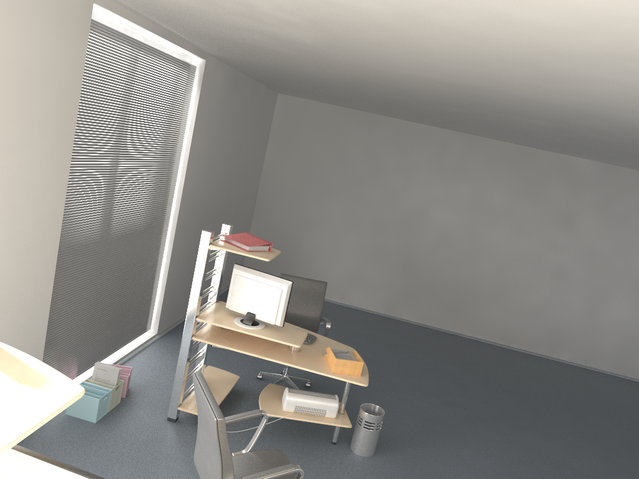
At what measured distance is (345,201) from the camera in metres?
8.53

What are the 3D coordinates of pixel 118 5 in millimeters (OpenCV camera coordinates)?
(-1365, -1585, 3753)

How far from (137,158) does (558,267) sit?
6.25 metres

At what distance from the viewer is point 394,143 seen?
8.30 m

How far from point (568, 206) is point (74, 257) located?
6.74m

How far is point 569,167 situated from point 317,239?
3.85 metres

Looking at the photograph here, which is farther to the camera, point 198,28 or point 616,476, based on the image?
point 616,476

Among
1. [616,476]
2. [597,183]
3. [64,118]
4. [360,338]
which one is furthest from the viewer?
[597,183]

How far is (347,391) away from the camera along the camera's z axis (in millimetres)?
4514

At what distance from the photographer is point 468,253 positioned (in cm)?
836

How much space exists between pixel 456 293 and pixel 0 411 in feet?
24.8

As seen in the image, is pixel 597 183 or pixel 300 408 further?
pixel 597 183

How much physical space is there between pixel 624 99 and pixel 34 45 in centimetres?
332

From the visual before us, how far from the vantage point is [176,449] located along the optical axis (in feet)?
13.3

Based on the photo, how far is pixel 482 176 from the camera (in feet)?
26.8

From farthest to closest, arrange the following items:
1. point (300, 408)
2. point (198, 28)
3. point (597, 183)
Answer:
point (597, 183)
point (300, 408)
point (198, 28)

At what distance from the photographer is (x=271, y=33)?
3.54 meters

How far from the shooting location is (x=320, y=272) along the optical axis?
8.74 m

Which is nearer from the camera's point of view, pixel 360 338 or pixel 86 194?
pixel 86 194

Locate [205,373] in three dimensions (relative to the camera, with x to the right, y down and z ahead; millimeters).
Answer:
(-1039, 1221, 5049)

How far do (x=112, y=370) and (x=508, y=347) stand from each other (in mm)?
6095

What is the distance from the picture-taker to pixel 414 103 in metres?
5.74

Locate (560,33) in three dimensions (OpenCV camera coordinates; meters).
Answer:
(0.94, -0.80, 2.15)
